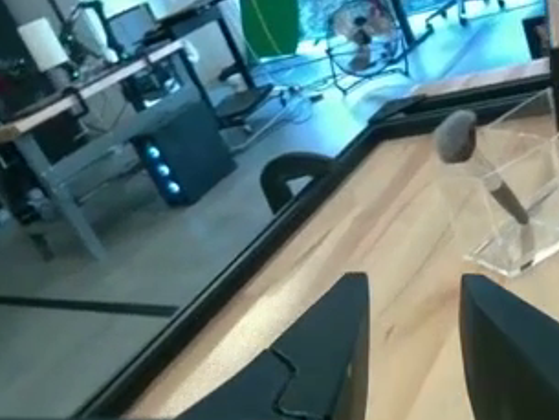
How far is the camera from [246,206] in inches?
128.11

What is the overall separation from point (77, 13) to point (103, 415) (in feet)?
12.62

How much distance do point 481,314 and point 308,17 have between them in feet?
16.66

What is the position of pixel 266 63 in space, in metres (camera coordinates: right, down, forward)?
(-0.096, -1.278, 5.223)

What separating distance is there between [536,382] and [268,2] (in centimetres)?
522.5

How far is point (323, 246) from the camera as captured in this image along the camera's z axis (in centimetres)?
57.1

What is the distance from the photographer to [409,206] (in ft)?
1.85

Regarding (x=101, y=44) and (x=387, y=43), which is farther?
(x=387, y=43)

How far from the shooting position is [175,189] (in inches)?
144.80

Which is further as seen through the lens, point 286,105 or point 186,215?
point 286,105

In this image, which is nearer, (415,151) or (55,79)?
(415,151)

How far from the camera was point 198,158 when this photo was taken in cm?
374.0

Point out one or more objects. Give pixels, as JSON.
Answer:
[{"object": "dark brush", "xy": [558, 66]}]

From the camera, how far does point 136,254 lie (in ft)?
10.98

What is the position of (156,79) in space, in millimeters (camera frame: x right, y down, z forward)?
(-786, -854, 4022)

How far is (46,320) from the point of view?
3.10m

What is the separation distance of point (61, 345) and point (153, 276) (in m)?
0.49

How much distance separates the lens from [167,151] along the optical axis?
3593 millimetres
